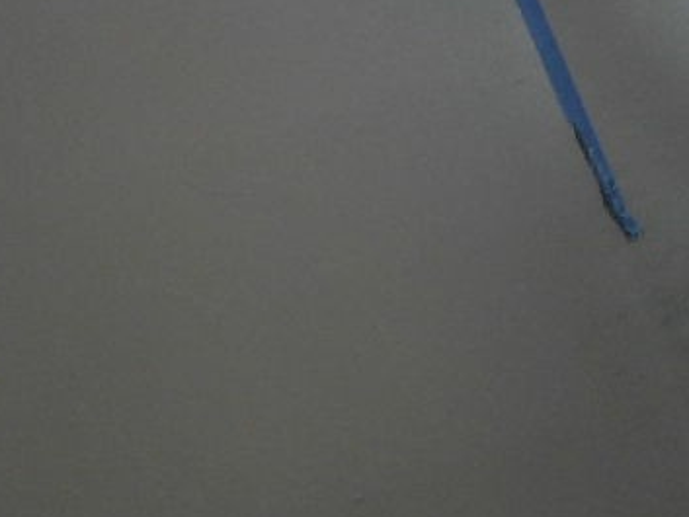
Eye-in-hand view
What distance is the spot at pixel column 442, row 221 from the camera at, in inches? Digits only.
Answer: 15.4
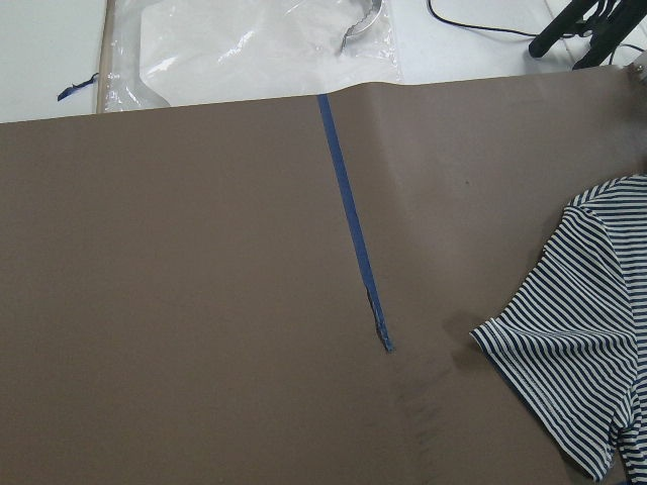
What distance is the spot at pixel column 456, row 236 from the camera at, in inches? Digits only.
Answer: 17.0
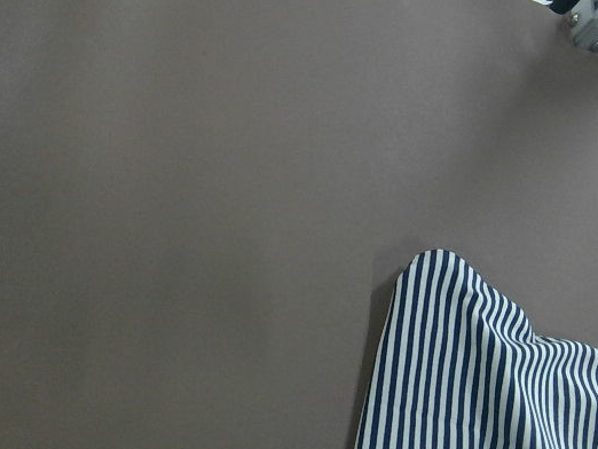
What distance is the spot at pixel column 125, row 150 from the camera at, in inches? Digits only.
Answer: 11.1
